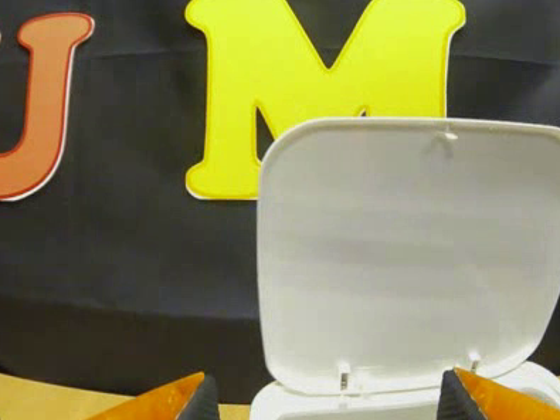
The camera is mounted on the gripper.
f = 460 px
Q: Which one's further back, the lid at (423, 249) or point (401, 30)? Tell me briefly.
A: Between the lid at (423, 249) and point (401, 30), the object deeper in the scene is point (401, 30).
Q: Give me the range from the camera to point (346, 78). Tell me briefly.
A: Along the camera's viewing axis, point (346, 78) is 49.0 cm out.
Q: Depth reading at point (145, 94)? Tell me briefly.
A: Looking through the camera, point (145, 94) is about 50.6 cm away.
